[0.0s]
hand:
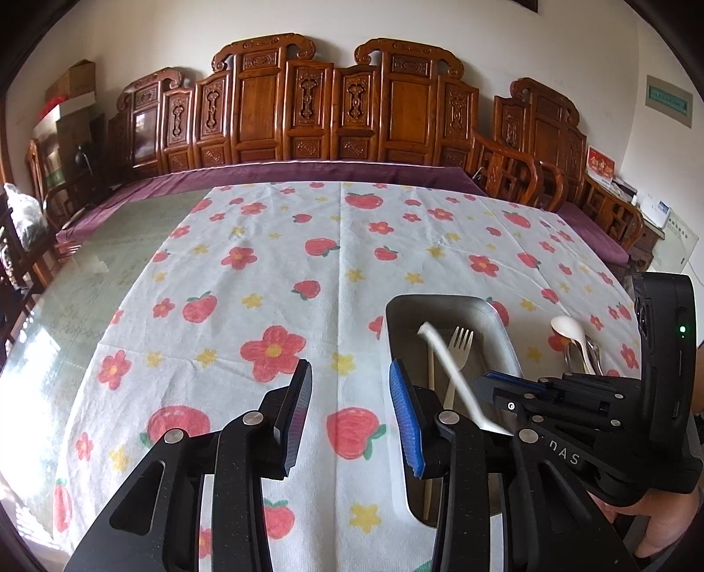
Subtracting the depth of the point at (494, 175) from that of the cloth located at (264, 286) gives -56.5 centimetres.
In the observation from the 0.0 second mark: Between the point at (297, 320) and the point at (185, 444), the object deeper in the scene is the point at (297, 320).
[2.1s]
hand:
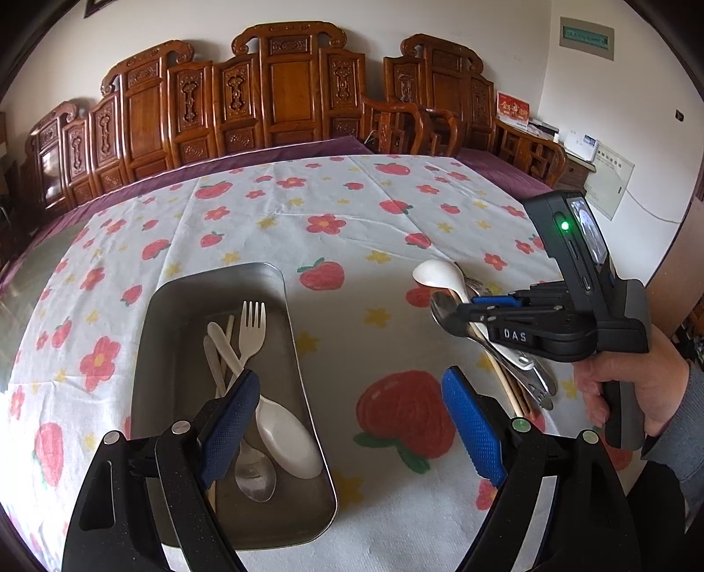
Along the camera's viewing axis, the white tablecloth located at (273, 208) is 39.8 centimetres out.
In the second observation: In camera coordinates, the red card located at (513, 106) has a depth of 113.1 centimetres.
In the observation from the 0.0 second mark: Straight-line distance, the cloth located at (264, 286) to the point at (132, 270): 27.3 centimetres.
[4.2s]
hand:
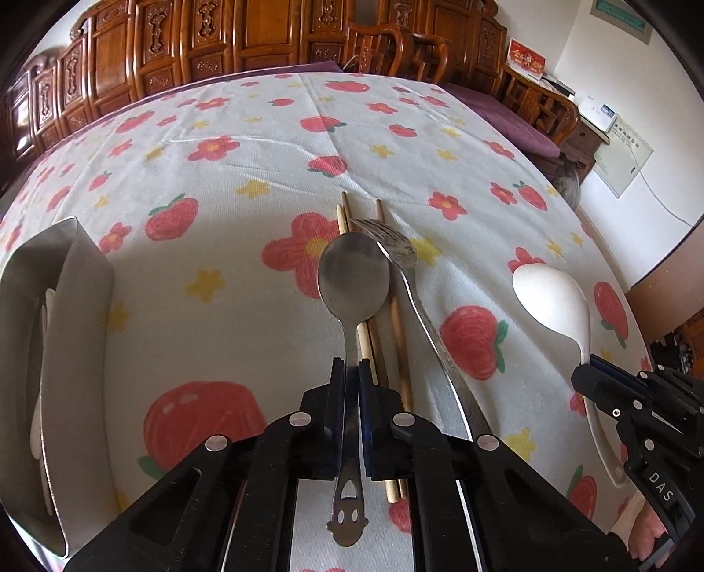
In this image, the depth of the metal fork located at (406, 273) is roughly 16.8 centimetres.
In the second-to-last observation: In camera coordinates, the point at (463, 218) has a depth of 40.6 centimetres.
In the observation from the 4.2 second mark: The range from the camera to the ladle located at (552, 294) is 12.2 centimetres.
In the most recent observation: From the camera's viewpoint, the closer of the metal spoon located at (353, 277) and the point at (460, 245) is the metal spoon located at (353, 277).
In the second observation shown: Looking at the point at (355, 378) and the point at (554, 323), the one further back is the point at (355, 378).
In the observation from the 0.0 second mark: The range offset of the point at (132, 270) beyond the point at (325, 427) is 13.9 centimetres.
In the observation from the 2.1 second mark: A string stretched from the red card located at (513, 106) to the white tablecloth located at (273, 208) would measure 170.9 centimetres.
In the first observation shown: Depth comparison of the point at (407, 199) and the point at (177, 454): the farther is the point at (407, 199).
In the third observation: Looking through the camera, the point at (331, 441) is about 7.3 centimetres away.
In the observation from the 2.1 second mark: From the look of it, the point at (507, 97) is 110.1 centimetres from the camera.
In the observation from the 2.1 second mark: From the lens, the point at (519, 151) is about 107.6 centimetres away.
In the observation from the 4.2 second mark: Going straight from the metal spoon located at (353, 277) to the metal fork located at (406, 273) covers 4.1 centimetres.
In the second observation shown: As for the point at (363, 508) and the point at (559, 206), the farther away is the point at (363, 508).
